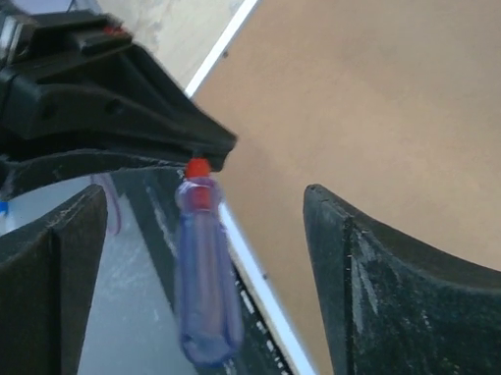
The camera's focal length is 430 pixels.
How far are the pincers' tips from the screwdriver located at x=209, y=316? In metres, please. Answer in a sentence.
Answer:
The distance from the fingertips to the screwdriver located at x=209, y=316 is 0.042 metres.
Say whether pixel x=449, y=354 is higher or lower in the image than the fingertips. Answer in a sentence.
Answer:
Pixel x=449, y=354 is lower in the image.
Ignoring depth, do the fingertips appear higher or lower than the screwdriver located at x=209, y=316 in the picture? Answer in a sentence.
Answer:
The fingertips are higher in the picture.
